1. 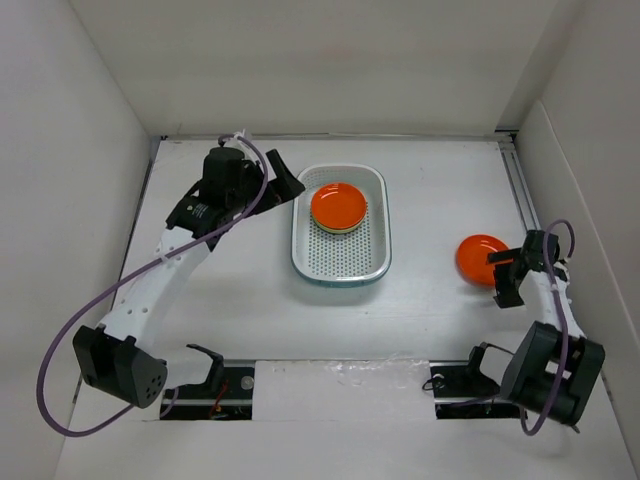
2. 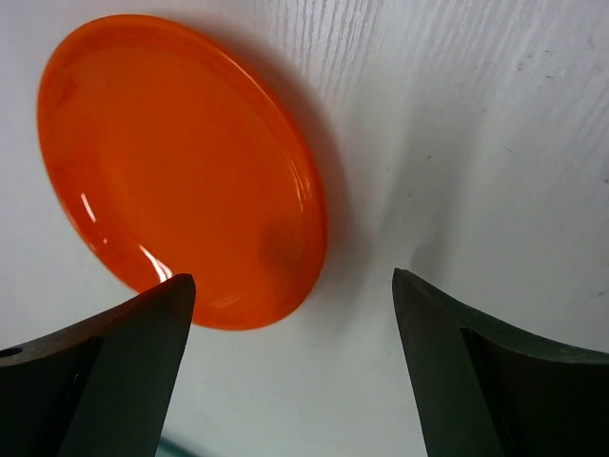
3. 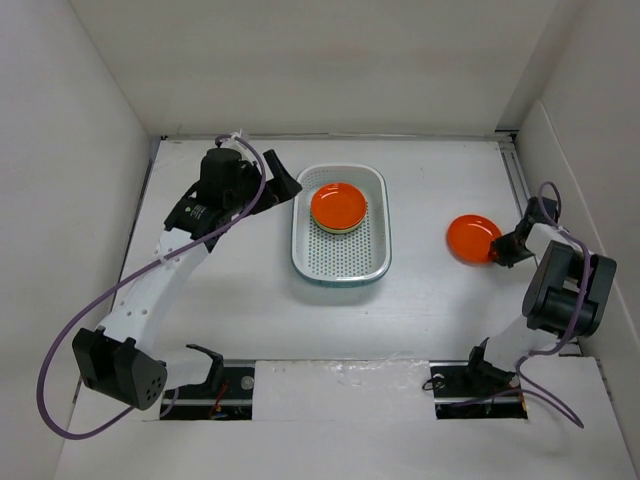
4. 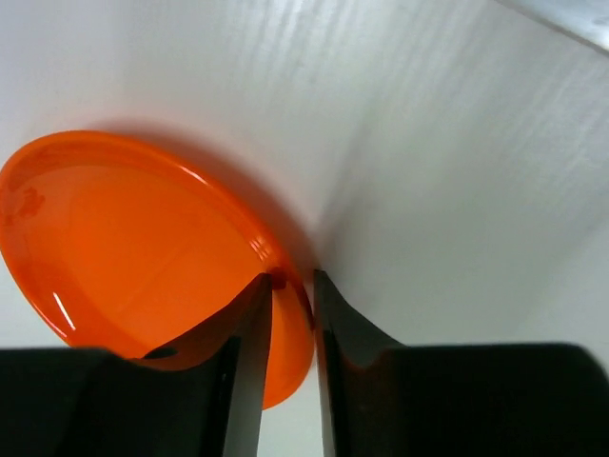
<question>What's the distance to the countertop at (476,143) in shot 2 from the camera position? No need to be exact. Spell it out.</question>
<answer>Thirteen centimetres</answer>
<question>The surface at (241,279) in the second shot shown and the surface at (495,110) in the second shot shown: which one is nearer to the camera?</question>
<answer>The surface at (495,110) in the second shot shown</answer>
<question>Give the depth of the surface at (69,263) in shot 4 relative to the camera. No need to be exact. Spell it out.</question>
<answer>Eighteen centimetres</answer>
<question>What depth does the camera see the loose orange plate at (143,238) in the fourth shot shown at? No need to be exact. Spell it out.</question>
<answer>Sixteen centimetres</answer>
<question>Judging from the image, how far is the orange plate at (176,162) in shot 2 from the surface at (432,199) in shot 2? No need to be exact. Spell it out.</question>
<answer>Eleven centimetres</answer>
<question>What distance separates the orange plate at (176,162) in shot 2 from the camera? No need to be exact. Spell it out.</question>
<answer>Seventeen centimetres</answer>
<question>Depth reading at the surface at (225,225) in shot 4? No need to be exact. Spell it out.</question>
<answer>Fourteen centimetres</answer>
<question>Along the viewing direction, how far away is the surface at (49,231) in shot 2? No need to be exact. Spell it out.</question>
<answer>Twenty-five centimetres</answer>
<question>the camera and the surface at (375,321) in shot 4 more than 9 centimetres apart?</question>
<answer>Yes</answer>
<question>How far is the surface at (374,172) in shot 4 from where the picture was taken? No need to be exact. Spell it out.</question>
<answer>Twelve centimetres</answer>
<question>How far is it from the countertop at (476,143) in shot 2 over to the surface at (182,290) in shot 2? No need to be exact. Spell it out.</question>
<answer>Twelve centimetres</answer>
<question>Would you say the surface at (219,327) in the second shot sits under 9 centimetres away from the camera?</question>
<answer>No</answer>
